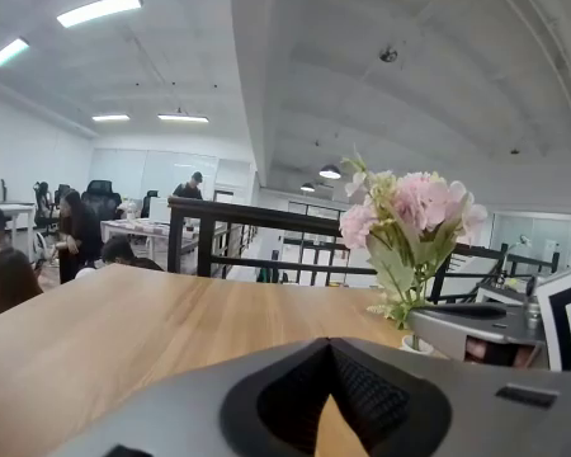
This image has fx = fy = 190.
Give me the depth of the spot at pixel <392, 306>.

1.4 ft

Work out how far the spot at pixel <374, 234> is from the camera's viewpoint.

0.6 ft

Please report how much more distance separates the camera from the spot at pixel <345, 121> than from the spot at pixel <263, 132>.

4.2 ft

